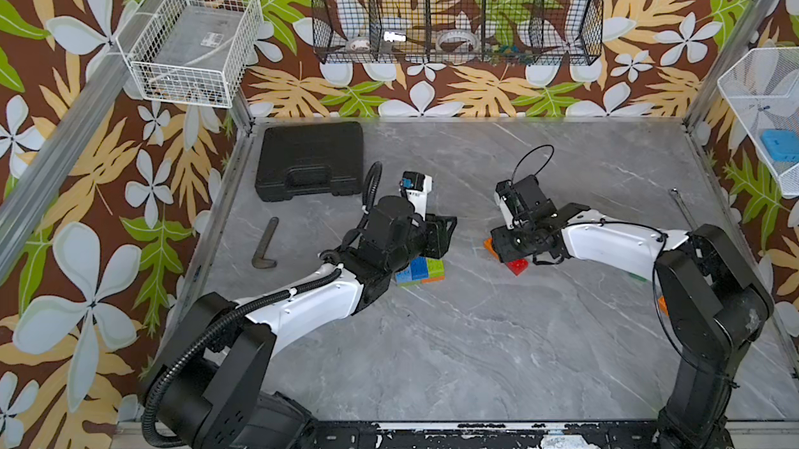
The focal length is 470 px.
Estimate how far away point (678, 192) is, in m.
1.09
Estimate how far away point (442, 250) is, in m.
0.79
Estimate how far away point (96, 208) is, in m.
0.72
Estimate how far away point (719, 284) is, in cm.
53.3
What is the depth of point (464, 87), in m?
1.19
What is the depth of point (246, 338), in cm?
44.7
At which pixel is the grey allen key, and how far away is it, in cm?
(259, 259), 97.3 cm
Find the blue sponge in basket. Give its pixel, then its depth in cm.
(784, 145), 82.4 cm
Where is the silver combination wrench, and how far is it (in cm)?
(674, 191), 109.1 cm
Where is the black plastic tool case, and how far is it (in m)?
(290, 161), 1.055 m
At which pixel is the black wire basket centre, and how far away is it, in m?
(519, 12), 0.986 m
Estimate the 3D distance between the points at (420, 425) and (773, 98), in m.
0.95
